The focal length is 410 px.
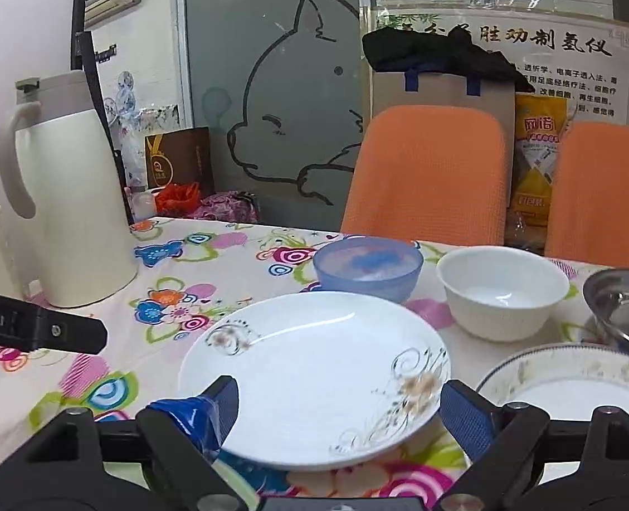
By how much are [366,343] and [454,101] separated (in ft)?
3.208

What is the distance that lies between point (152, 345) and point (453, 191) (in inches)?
27.80

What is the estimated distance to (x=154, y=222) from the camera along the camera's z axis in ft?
2.199

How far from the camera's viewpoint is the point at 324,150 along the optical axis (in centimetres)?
156.7

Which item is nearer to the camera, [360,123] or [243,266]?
[243,266]

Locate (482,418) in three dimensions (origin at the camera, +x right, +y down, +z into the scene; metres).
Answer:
(0.042, 0.041, 0.094)

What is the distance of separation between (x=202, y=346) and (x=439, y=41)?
3.731ft

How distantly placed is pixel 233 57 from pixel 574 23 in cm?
128.4

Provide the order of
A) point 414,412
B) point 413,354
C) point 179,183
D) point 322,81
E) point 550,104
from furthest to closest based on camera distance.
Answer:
point 179,183 → point 322,81 → point 550,104 → point 413,354 → point 414,412

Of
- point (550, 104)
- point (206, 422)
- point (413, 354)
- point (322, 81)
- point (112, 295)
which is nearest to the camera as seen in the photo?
point (206, 422)

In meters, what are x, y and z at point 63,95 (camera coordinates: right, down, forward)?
(-0.265, -0.171, 0.356)

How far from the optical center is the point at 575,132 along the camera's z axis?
0.756m

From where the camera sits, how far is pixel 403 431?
0.213 m

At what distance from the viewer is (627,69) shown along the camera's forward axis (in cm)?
92.8

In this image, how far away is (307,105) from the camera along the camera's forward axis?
1522 mm

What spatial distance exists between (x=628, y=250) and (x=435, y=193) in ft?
1.508

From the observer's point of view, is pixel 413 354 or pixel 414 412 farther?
pixel 413 354

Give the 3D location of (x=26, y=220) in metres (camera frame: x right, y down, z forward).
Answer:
(-0.310, -0.042, 0.369)

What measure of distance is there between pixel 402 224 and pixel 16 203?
0.766m

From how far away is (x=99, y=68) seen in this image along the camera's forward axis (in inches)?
76.31

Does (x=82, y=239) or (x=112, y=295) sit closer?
(x=82, y=239)

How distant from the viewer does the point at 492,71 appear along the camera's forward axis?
990mm

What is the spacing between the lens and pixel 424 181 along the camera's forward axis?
88.7 cm
